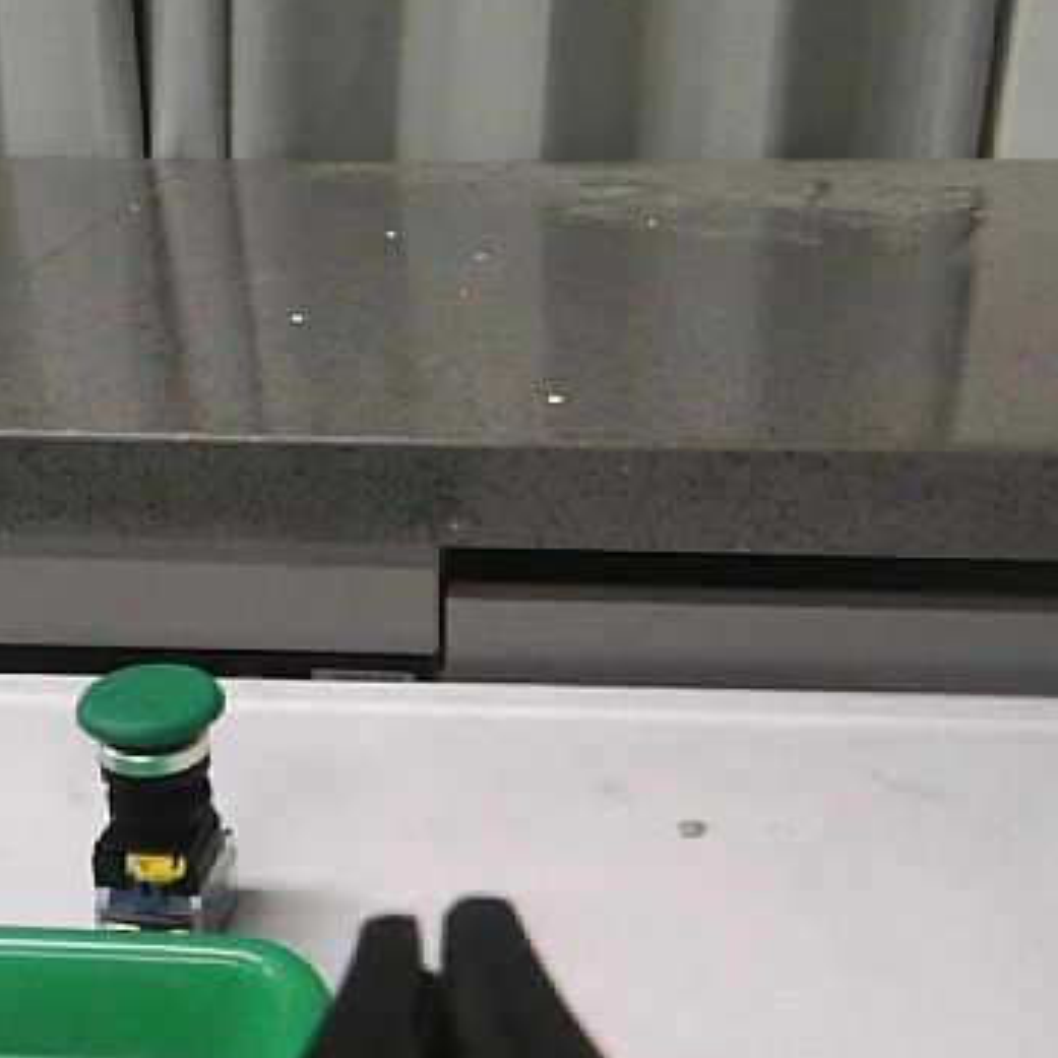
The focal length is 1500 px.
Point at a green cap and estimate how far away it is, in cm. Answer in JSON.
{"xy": [160, 705], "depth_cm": 38.9}
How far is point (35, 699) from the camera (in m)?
0.55
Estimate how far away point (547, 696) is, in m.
0.55
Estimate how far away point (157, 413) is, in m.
0.54
